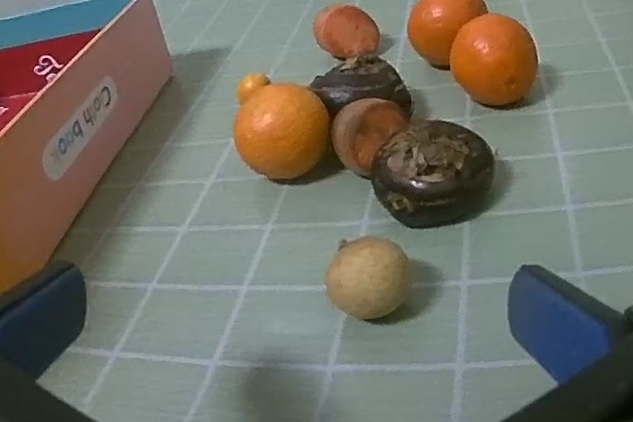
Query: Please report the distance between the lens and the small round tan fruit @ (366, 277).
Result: 18.1 cm
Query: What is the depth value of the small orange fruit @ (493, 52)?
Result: 26.5 cm
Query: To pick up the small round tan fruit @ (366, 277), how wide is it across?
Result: 2.4 cm
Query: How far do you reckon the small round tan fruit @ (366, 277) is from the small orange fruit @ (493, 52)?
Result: 12.7 cm
